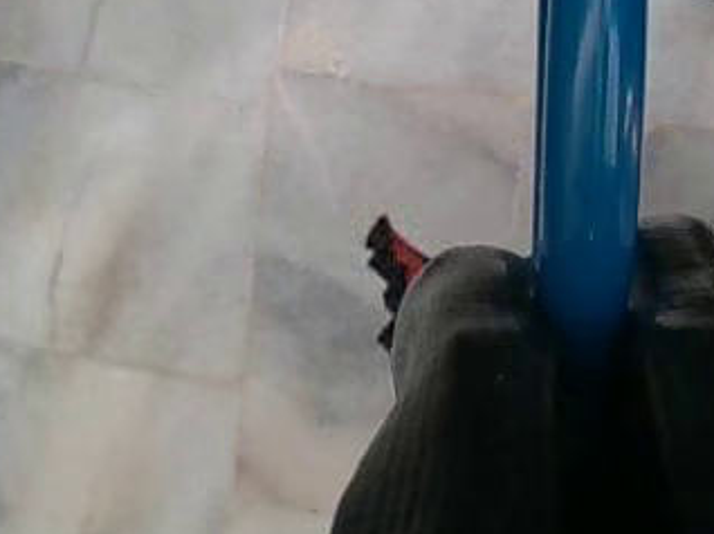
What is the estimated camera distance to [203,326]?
91.6 cm

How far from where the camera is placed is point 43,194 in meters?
0.938

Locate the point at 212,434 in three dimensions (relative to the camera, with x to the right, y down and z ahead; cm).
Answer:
(-13.8, 16.3, 93.1)

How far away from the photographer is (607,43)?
7.2 centimetres

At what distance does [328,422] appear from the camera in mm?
899

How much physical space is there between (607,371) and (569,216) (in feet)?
0.045

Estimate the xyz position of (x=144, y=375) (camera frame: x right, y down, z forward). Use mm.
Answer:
(-203, 106, 939)

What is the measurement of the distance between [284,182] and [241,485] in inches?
11.92

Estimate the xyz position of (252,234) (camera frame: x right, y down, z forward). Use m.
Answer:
(-0.095, -0.031, 0.889)

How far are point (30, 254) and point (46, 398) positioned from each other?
14.4 cm

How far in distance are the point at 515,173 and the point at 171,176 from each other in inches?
12.87

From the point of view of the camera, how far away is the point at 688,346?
68 mm

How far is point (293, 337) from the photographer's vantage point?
0.895 metres

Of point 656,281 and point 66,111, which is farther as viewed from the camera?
point 66,111

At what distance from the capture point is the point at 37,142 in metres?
0.931

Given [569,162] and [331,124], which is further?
[331,124]

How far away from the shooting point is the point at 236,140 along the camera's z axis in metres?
0.879

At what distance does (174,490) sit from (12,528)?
181 mm

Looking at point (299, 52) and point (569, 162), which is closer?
point (569, 162)

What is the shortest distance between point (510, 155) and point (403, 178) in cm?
10.2

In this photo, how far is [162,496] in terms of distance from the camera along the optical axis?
954mm
